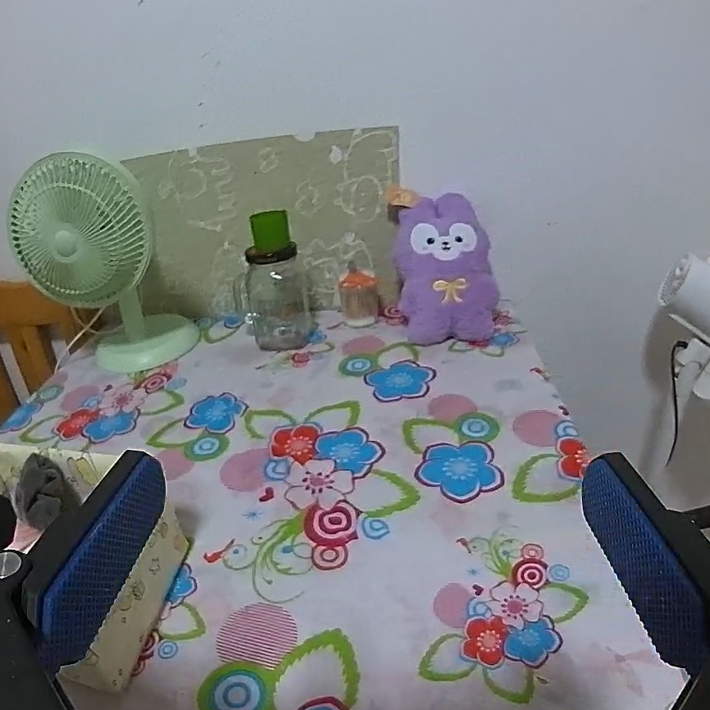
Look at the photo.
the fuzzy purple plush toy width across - 12.4 cm
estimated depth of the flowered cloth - 30.0 cm
